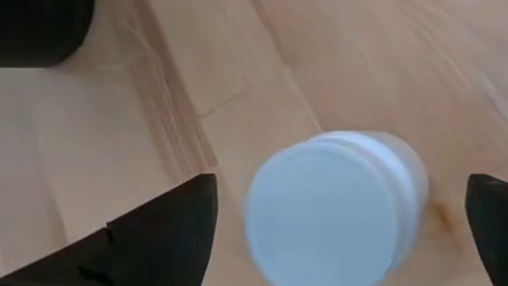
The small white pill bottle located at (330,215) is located 1 centimeter from the end effector's fingertips.
